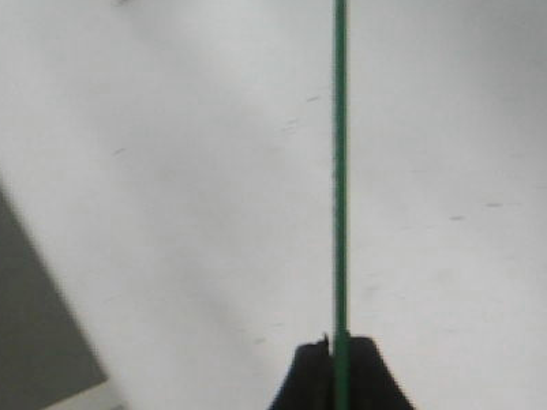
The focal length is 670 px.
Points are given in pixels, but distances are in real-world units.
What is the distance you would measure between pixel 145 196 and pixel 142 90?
0.053 m

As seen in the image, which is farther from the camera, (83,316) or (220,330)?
(83,316)

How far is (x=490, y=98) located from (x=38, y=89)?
0.221m

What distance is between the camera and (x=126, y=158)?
0.317 m

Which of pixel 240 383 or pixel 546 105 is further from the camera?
pixel 240 383

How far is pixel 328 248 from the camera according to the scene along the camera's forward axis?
0.268 metres

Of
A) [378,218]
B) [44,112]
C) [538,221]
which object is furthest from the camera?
[44,112]

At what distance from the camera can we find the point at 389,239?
25.9cm

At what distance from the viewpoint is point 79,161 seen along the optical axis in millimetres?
327

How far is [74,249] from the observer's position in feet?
1.035

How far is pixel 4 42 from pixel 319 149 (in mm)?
190

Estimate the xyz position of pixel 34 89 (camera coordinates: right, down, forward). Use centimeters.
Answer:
(-11.9, -5.8, 34.9)

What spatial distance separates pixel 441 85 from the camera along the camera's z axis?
0.872 feet

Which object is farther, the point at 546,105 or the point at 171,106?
the point at 171,106

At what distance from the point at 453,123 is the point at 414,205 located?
36mm

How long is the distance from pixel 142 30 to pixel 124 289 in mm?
126

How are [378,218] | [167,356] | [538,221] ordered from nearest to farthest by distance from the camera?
[538,221] < [378,218] < [167,356]

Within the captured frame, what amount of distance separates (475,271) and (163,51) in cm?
17.9

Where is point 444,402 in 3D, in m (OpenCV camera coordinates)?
(0.061, 0.071, 0.236)

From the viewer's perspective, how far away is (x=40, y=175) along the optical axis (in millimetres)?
334

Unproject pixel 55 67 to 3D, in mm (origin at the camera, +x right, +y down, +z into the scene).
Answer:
(-108, -69, 347)

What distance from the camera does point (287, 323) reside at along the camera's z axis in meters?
0.267

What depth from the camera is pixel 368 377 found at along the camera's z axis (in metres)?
0.096
